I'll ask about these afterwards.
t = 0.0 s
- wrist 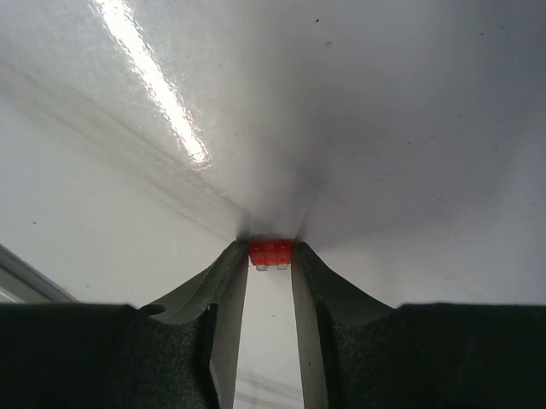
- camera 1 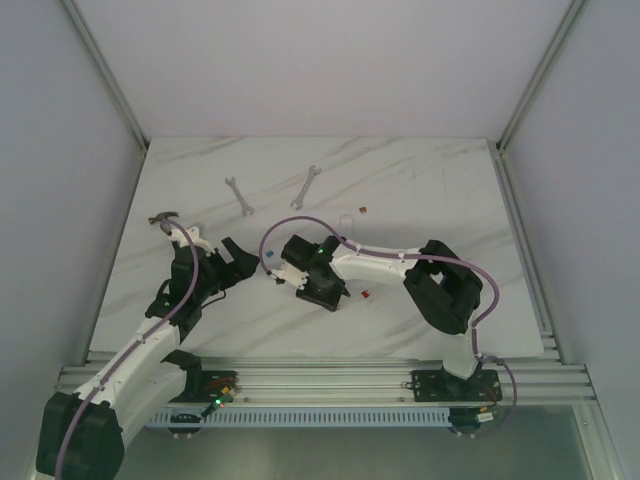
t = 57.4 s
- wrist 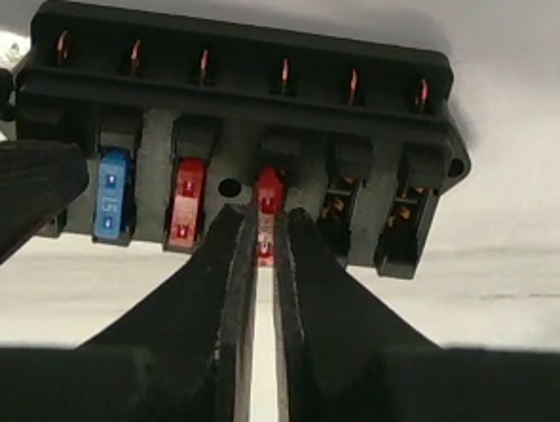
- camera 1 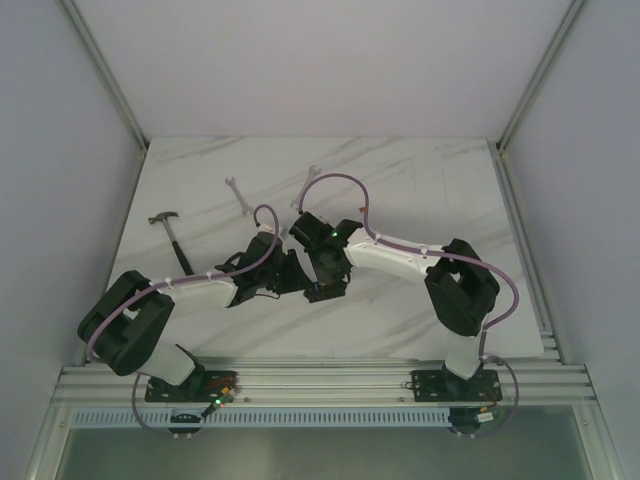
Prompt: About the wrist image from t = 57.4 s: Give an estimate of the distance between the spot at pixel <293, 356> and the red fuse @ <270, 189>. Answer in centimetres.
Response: 7.6 cm.

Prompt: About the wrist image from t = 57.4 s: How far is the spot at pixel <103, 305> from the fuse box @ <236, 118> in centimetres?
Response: 9.3 cm.

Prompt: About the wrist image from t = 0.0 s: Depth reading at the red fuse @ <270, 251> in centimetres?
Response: 14.7 cm.

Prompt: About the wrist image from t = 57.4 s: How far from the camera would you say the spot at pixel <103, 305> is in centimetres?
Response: 21.7 cm.

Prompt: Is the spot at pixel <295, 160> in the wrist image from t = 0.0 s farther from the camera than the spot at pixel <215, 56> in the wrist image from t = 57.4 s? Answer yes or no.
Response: No.

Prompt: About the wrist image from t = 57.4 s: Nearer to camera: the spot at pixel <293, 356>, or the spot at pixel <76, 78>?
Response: The spot at pixel <293, 356>.

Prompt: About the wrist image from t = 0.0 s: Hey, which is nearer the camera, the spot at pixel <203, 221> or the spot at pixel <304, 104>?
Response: The spot at pixel <304, 104>.

